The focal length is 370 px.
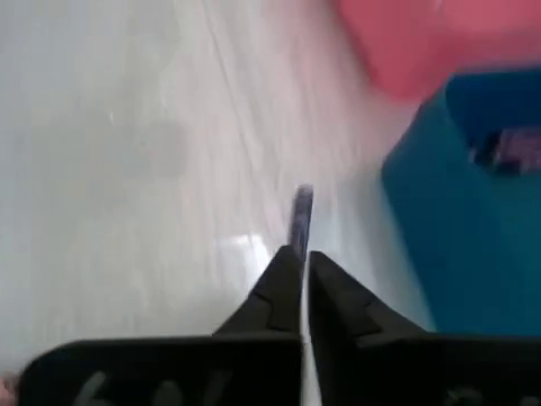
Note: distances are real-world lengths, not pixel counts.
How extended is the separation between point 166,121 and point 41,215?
2.90 inches

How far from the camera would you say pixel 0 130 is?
0.169 m

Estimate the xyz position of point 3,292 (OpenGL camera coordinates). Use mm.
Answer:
(-108, -36, -146)

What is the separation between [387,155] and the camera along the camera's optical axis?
0.206m

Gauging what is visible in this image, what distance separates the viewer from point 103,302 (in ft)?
0.498

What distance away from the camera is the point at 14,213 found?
15.8 cm

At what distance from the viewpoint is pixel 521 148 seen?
233 mm

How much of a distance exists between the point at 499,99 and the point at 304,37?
0.386 ft

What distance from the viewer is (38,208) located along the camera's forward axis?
0.528 feet

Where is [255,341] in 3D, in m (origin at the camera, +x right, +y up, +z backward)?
(-0.002, -0.014, -0.036)

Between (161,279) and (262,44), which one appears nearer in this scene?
(161,279)

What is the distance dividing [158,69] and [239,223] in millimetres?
97

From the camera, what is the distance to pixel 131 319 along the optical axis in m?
0.152

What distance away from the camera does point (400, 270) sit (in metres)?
0.191

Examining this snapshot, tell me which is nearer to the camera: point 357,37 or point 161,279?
point 161,279

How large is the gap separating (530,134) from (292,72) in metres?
0.161
